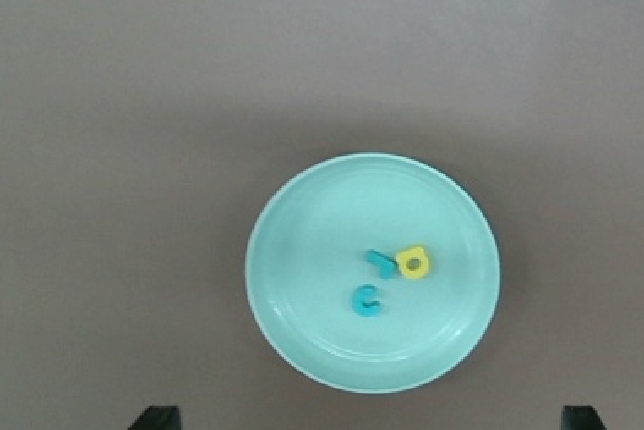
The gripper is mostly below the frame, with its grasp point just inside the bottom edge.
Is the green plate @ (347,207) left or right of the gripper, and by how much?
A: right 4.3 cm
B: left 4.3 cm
B
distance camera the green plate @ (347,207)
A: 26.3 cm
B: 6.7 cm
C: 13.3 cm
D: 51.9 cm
D
